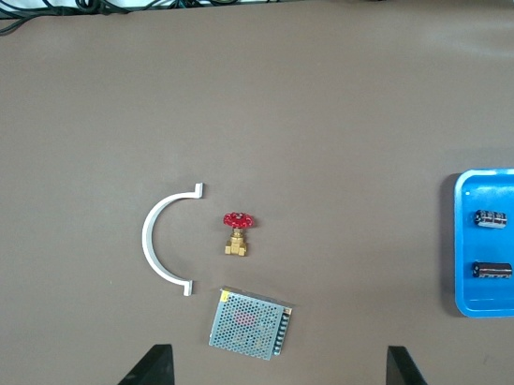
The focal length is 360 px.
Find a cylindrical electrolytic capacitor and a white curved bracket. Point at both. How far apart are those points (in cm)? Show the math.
Cylindrical electrolytic capacitor: at (488, 219), depth: about 63.8 cm
White curved bracket: at (148, 225), depth: about 63.5 cm
Offset in the image plane: about 59.9 cm
Depth offset = 63.8 - 63.5 = 0.3 cm
Total distance = sqrt(offset in the image plane^2 + depth offset^2) = sqrt(59.9^2 + 0.3^2) = 59.9 cm
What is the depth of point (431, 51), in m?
0.660
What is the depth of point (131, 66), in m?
0.645
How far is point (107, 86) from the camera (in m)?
0.645
